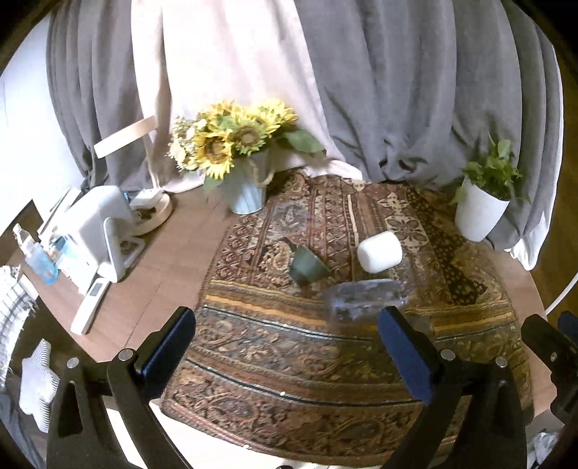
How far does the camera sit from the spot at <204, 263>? about 43.4 cm
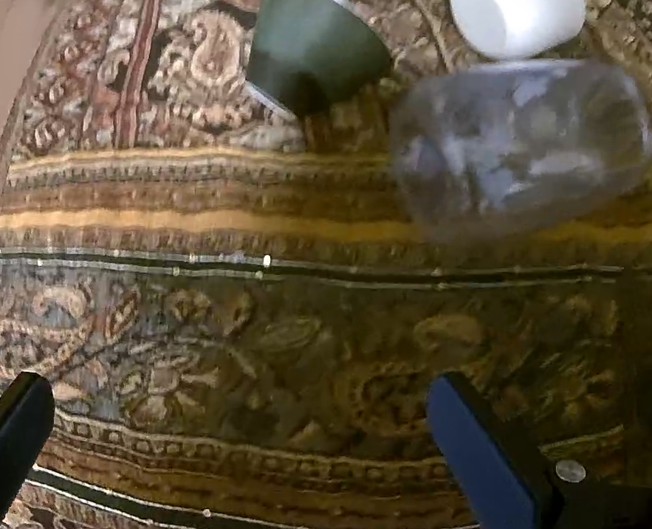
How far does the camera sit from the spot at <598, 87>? about 15.7 cm
